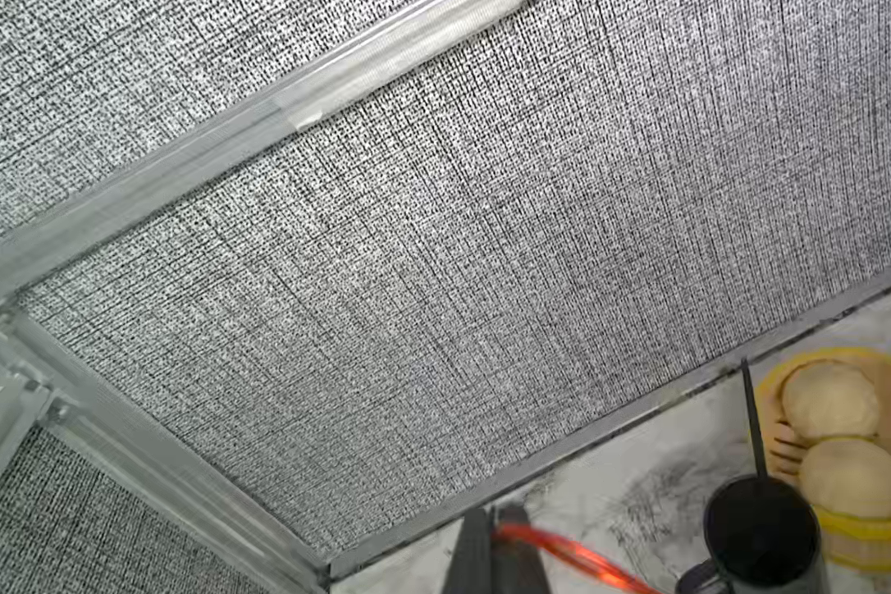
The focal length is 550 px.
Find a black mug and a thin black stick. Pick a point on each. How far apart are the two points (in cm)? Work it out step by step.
Black mug: at (762, 508), depth ≈ 43.7 cm
Thin black stick: at (751, 402), depth ≈ 42.4 cm
Difference across the image ≈ 8.4 cm
Depth difference = 43.7 − 42.4 = 1.3 cm
Straight-line distance = √(difference across the image² + depth difference²) = √(8.4² + 1.3²) = 8.5 cm
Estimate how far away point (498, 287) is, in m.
0.564
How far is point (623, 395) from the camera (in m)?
0.660
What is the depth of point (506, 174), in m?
0.505
